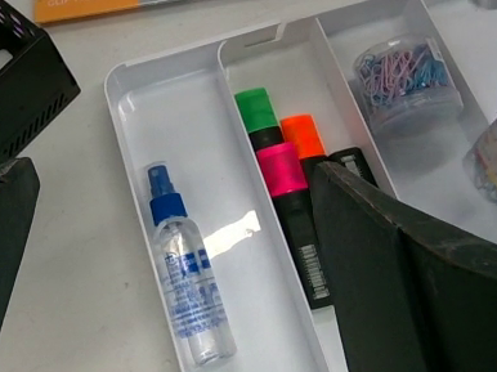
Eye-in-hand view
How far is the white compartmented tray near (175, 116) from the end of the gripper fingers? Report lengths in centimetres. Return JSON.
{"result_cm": 23.5}
